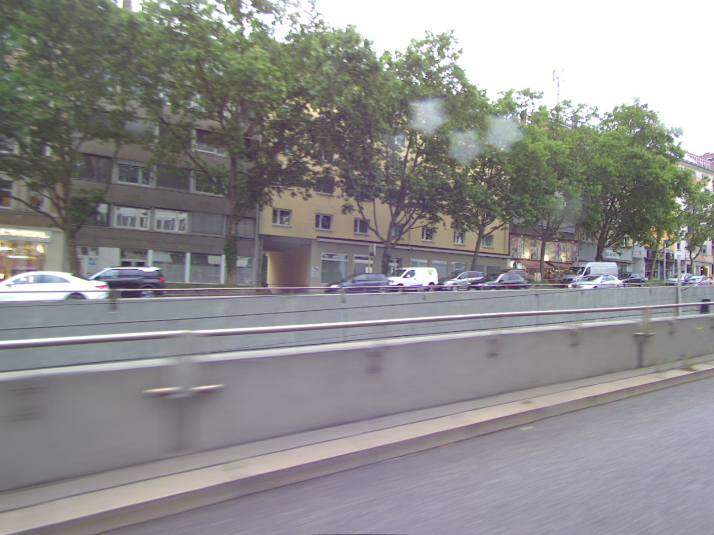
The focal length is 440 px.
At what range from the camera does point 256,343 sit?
12.9 metres

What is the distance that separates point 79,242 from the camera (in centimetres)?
2978

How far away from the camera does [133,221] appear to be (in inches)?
1236

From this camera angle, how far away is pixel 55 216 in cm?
2900

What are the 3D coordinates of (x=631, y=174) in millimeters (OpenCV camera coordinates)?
(26562, -8577, 42238)

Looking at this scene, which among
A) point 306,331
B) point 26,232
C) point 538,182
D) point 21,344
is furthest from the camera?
point 538,182

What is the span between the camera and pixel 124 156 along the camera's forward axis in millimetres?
31070

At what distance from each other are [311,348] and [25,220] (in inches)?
981

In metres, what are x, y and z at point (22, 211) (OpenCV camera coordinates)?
(-21.23, -3.43, 28.15)

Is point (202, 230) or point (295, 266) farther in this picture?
point (295, 266)

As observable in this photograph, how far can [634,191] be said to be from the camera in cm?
4548

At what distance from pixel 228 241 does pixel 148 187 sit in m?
8.11

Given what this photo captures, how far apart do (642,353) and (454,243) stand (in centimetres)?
3891

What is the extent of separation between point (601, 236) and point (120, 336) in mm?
48761

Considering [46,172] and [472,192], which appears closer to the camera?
[46,172]

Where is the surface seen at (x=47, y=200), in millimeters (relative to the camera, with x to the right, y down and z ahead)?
(-20098, -4142, 28780)

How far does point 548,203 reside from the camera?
36.5 m

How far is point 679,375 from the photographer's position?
6159 millimetres

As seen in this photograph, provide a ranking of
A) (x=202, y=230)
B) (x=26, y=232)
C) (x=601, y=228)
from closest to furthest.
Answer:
(x=26, y=232), (x=202, y=230), (x=601, y=228)

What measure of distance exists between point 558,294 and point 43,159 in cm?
2870

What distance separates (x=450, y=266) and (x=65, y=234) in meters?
32.8

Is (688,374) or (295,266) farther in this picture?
(295,266)

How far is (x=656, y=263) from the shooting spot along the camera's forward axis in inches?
2514
